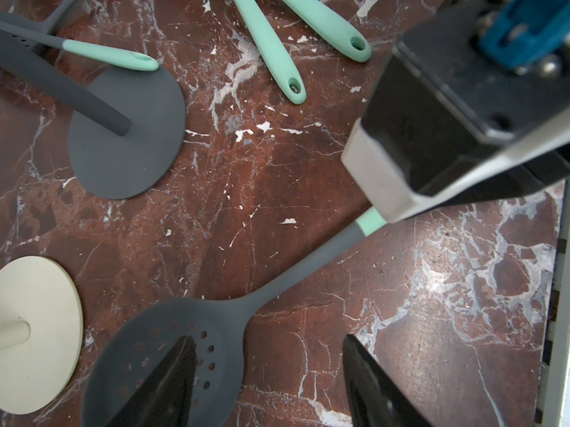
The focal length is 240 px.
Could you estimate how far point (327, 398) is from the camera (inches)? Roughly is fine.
approximately 7 in
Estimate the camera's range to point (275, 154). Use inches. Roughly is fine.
approximately 8 in
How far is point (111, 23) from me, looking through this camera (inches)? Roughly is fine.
approximately 10 in
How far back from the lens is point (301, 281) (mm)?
approximately 194 mm
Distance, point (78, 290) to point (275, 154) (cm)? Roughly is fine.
approximately 23 cm
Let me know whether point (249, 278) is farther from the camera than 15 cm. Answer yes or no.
yes
